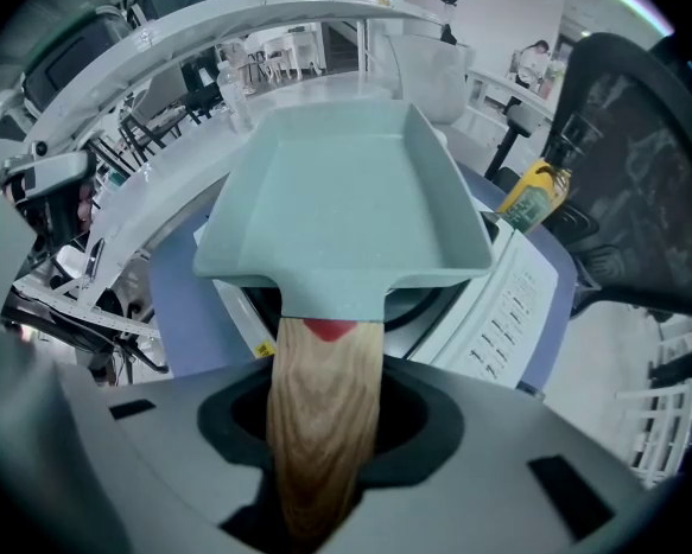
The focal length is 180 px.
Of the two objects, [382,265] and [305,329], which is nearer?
[305,329]

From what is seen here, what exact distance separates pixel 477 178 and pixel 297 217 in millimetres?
363

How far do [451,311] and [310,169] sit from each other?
17.4cm

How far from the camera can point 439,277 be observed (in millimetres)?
96

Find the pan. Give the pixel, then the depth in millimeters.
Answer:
(351, 204), 139 millimeters

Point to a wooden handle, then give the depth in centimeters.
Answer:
(323, 418), 6.5 centimeters

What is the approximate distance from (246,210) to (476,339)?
21.1 centimetres

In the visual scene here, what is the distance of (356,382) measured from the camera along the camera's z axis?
71mm

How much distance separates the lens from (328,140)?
16.4 cm

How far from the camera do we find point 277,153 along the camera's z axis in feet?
0.52

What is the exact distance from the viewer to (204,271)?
9.9 centimetres

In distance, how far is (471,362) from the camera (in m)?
0.11

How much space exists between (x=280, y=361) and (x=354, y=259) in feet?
0.27

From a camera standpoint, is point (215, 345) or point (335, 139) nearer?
point (335, 139)

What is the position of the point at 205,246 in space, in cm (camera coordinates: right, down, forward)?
(-9.6, -2.0, 10.1)

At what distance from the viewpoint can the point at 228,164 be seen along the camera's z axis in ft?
1.26

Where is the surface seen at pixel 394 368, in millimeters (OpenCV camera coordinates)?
(23, 44, 80)

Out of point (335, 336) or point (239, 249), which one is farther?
point (239, 249)

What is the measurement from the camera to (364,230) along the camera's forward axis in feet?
0.44

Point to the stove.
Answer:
[512, 298]
